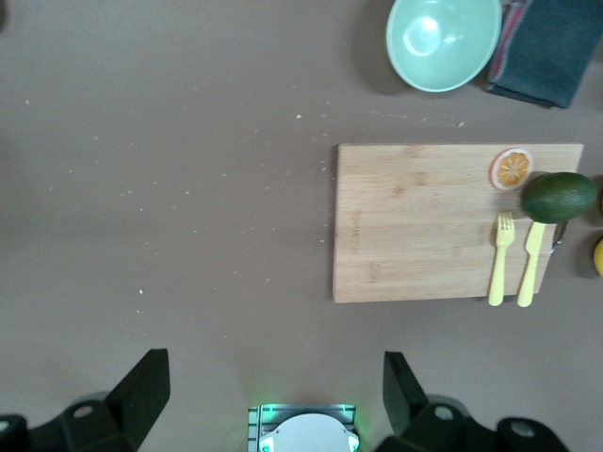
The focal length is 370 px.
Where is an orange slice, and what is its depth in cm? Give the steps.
Location: (512, 169)
Endpoints: (511, 149), (511, 189)
Size in pixels = 189 - 149 = 40 px
True size ~ 5.5 cm
Distance from the camera = focal length * true size / size in pixels = 370 * 5.5 / 40 = 50.9 cm
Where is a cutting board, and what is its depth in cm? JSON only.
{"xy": [419, 206], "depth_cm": 49.8}
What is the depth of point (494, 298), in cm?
56.0
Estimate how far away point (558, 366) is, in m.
0.660
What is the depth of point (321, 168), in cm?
48.5
